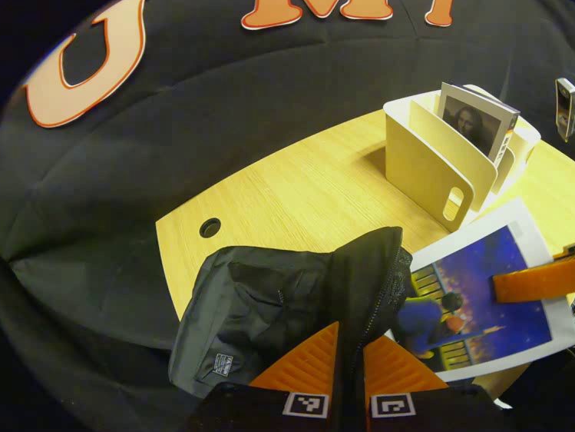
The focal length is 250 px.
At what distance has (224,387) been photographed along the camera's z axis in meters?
0.068

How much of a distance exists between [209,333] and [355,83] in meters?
0.714

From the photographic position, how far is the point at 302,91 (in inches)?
20.68

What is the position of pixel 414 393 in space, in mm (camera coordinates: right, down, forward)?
(39, 69, 54)

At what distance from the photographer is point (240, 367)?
27.3cm

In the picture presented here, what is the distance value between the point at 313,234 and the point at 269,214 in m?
0.117

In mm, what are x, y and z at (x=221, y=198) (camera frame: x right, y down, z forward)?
(-167, -50, 603)

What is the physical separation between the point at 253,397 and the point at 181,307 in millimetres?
450

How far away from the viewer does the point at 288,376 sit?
0.082m

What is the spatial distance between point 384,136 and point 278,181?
1.081ft

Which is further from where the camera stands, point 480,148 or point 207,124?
point 207,124

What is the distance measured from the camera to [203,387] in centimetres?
24.5

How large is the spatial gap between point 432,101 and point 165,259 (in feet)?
2.383

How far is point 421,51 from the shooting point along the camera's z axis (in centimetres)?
52.9

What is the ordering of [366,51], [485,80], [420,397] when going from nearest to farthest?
[420,397], [366,51], [485,80]

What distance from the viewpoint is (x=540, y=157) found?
435 mm

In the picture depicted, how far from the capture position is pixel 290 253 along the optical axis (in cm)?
39.5

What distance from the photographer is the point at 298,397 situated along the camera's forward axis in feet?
0.206

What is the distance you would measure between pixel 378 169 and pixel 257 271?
384 millimetres

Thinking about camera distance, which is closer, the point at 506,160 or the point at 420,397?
the point at 420,397

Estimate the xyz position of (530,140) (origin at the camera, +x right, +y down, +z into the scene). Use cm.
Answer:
(50.6, -20.9, 31.2)

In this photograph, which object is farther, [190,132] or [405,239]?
[190,132]

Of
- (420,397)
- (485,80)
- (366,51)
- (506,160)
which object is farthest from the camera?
(485,80)
